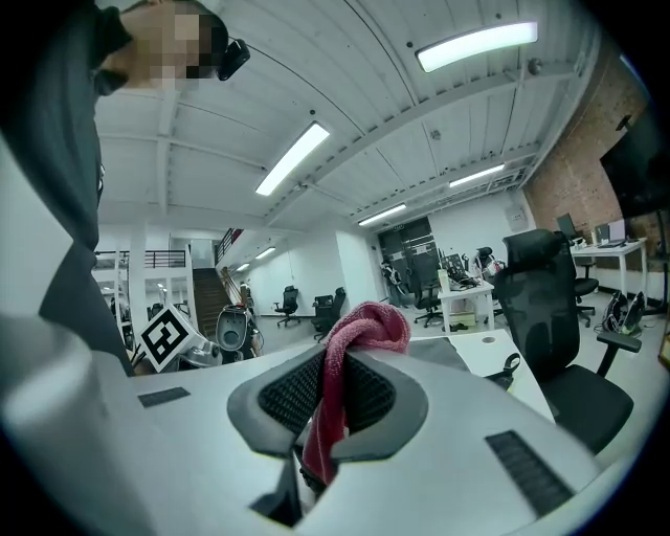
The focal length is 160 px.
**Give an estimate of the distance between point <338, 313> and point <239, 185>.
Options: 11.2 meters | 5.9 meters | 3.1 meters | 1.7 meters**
3.1 meters

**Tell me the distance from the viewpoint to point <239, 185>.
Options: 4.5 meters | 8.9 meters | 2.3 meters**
2.3 meters

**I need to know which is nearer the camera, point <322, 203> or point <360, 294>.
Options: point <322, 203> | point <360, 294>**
point <322, 203>

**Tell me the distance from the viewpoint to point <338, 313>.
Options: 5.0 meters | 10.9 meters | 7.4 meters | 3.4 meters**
3.4 meters

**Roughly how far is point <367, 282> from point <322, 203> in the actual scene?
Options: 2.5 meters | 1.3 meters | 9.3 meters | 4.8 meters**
2.5 meters

